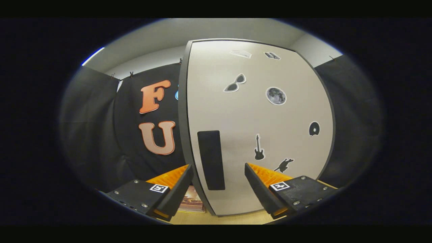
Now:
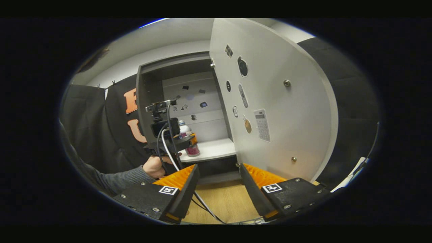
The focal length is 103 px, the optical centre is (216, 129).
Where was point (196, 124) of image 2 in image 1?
hidden
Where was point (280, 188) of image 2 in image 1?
on the gripper
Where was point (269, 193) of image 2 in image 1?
on the gripper
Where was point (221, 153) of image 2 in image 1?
hidden
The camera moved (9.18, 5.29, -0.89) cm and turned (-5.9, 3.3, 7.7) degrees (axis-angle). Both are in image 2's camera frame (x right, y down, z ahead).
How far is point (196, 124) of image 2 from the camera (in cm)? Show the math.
Match in image 1: hidden, so can't triangulate
Depth ≈ 80.6 cm
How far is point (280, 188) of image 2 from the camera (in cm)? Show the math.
Match in image 1: it moves with the camera, so can't triangulate
Depth ≈ 6.0 cm
